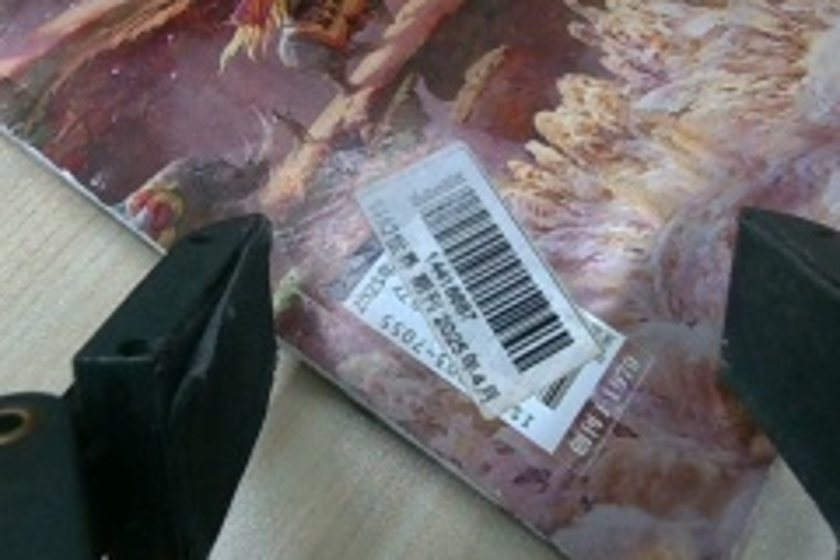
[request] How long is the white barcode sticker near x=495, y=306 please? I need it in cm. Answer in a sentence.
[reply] The estimated length of the white barcode sticker near x=495, y=306 is 3.9 centimeters.
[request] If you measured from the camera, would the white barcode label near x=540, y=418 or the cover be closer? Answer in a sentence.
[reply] Of the white barcode label near x=540, y=418 and the cover, nearest the camera position is the white barcode label.
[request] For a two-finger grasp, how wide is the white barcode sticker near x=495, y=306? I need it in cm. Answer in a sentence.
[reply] The span of the white barcode sticker near x=495, y=306 from edge to edge is 1.9 centimeters.
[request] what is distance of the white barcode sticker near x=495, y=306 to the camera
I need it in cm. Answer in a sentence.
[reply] The white barcode sticker near x=495, y=306 sits 11.0 centimeters from the camera.
